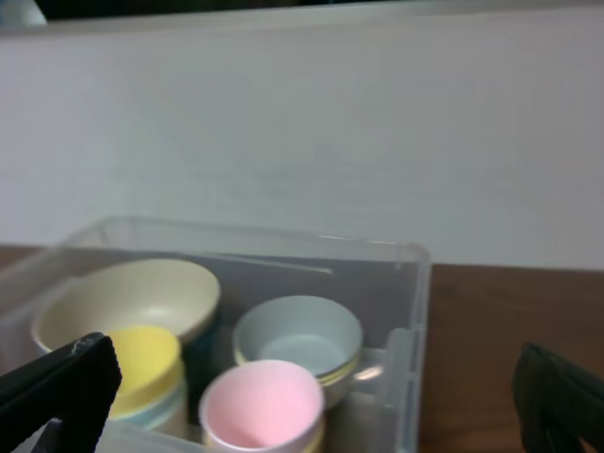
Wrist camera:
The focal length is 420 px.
How far would my fingertips travel in a straight line to get to the large beige bowl at pixel [155, 292] (centimetres)? 40.8 centimeters
L/R offset to the pink bowl at pixel [263, 401] from the tips (centimetres)? Left by 3.1 centimeters
Along the line the hand is pointing, how far ahead of the fingertips does the pink bowl at pixel [263, 401] lie (centimetres)? 12.8 centimeters
How far above or below the gripper's pointing line is the pink bowl at pixel [263, 401] in the wrist camera image (centimetres)? Down by 15.1 centimeters
